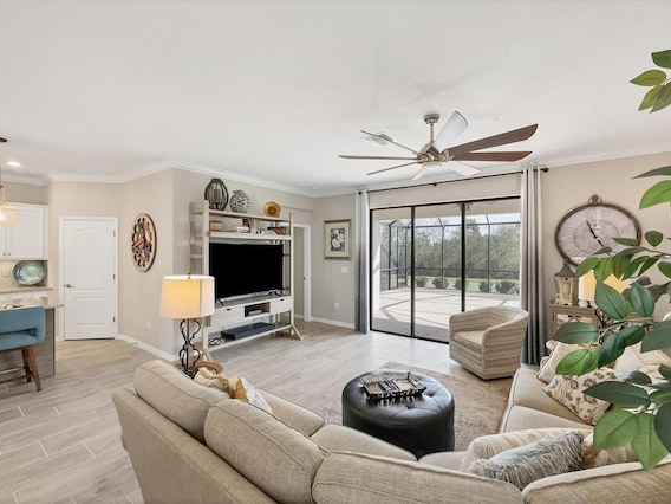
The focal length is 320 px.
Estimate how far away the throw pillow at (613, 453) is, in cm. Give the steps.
Opposite edges: (582, 455), (632, 448)
Actual size ≈ 19.0 cm
Apparent size = √((632 - 582)² + (455 - 448)²) = 50 px
Distance from the camera = focal length · actual size / apparent size = 320 · 19.0 / 50 = 121.6 cm
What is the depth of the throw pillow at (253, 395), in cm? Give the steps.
Opposite edges: (234, 393), (272, 411)
Actual size ≈ 21.7 cm
Apparent size = √((272 - 234)² + (411 - 393)²) = 42 px
Distance from the camera = focal length · actual size / apparent size = 320 · 21.7 / 42 = 165.3 cm
